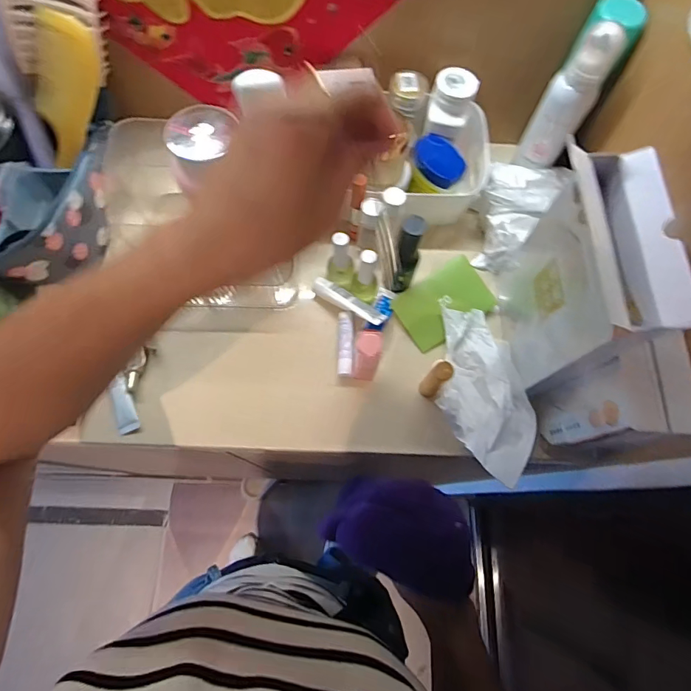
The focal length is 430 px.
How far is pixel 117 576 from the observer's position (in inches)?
47.89

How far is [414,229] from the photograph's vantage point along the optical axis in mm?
390

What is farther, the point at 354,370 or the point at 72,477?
the point at 72,477

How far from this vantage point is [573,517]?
905 millimetres

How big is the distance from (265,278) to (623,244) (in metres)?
0.333

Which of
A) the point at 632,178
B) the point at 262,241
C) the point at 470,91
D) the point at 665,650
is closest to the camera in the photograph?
the point at 262,241

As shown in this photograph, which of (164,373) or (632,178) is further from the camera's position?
(164,373)

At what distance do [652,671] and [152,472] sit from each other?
127.9cm

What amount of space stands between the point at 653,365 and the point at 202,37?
0.518m

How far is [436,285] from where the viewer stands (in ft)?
1.567

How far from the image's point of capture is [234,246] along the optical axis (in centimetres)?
18.3

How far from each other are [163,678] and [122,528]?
1.230 m

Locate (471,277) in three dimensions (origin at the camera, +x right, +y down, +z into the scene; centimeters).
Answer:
(13.8, -7.4, 47.4)

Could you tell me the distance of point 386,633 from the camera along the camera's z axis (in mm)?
520

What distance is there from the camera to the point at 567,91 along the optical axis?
0.412 meters

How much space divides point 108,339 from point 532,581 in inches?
43.95

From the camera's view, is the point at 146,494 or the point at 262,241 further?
the point at 146,494

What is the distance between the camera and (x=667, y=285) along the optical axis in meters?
0.282

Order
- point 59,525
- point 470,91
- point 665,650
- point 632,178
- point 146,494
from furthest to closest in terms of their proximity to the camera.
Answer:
point 146,494
point 59,525
point 665,650
point 470,91
point 632,178

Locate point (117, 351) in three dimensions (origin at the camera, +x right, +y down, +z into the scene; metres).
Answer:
(-0.127, 0.003, 0.240)

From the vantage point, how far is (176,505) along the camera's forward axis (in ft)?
4.366

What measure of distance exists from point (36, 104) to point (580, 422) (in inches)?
23.18

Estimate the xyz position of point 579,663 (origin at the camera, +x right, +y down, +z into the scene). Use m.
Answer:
(0.460, 0.624, 0.850)
